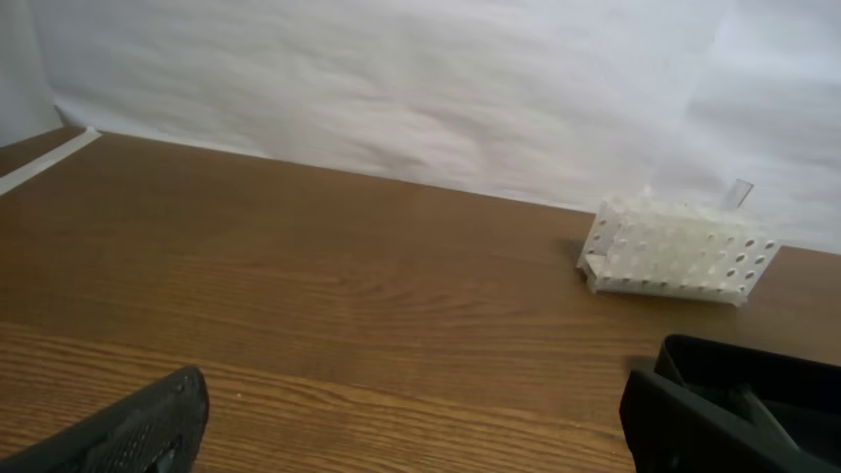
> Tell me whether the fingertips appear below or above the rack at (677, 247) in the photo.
In the photo, the fingertips are below the rack at (677, 247).
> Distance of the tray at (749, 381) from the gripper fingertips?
373 mm in a straight line.
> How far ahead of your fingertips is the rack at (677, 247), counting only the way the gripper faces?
Roughly 336 mm ahead of the tips.
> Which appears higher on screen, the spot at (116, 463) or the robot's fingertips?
The robot's fingertips are higher in the picture.
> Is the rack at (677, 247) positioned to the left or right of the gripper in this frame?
The answer is right.
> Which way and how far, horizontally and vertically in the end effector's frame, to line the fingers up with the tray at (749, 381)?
To center the tray at (749, 381) on the tool axis, the gripper moves 260 mm to the right and 181 mm down.
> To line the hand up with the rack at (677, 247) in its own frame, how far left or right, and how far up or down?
Move the gripper 256 mm to the right and 132 mm down.
